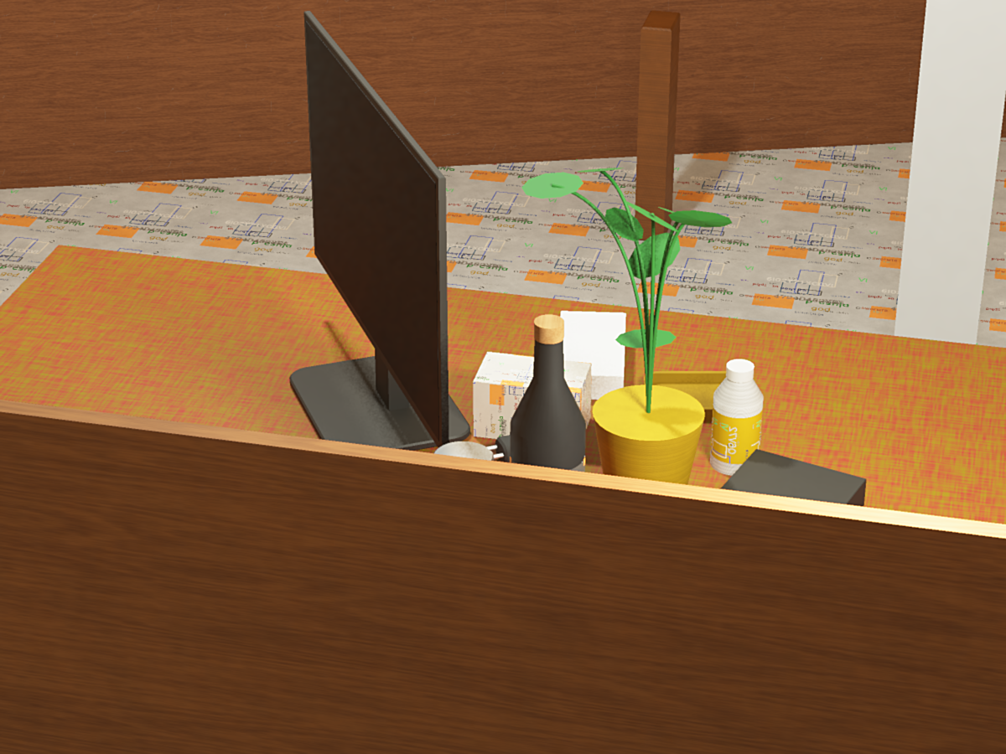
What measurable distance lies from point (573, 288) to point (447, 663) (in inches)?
116.10

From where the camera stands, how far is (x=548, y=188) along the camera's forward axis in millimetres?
2342

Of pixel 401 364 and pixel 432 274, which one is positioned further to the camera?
pixel 401 364

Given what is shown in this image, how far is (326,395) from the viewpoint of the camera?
265.1cm

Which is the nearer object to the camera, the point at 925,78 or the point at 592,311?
the point at 592,311

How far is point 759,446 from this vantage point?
98.89 inches

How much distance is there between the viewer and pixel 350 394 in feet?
8.703

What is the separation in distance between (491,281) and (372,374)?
2.230 meters

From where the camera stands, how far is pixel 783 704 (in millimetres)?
1910

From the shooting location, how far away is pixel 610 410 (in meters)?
2.419

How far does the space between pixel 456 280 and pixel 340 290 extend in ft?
7.247

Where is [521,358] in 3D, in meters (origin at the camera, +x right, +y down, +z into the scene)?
(0.022, -0.021, 2.595)

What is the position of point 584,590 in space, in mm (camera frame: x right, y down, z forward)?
(70, 181, 1901)

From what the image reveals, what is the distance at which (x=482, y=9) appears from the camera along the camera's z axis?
17.318 feet

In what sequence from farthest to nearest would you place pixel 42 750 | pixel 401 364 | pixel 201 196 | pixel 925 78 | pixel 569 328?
pixel 201 196 → pixel 925 78 → pixel 569 328 → pixel 401 364 → pixel 42 750

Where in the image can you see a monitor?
(376, 264)

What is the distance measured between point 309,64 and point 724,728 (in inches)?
42.84

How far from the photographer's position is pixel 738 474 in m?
2.446
